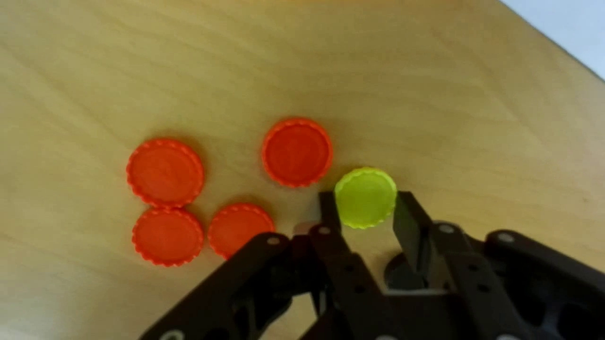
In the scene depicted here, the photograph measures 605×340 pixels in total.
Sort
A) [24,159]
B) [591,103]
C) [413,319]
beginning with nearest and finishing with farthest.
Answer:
[413,319]
[24,159]
[591,103]

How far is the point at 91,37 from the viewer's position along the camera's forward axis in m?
0.129

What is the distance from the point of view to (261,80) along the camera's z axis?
0.143 m

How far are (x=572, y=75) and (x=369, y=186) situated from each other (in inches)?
4.14

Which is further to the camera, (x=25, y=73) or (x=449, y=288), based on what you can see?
(x=25, y=73)

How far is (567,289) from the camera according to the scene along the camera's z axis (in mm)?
98

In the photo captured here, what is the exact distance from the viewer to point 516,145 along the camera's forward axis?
0.559 ft

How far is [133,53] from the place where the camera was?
13.3cm

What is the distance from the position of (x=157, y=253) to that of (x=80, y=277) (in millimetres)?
43

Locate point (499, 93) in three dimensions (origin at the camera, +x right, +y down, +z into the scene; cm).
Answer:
(8.9, -3.6, 15.8)

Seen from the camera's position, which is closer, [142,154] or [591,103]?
[142,154]

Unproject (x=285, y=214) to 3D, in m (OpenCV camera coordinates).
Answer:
(-0.009, 0.021, 0.170)

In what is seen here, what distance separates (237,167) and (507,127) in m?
0.129

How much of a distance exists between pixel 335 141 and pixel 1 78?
0.133 m

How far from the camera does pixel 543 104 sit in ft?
0.535

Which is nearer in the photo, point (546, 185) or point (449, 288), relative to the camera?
point (449, 288)

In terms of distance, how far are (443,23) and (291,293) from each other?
123mm

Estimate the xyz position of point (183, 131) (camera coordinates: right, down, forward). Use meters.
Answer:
(-0.052, -0.017, 0.147)

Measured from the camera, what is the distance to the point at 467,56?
150mm

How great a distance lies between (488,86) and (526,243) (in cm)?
7.5

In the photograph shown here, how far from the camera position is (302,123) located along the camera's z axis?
5.80 inches

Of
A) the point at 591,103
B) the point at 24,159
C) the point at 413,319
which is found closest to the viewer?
the point at 413,319

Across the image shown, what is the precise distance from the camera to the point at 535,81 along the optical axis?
158 millimetres
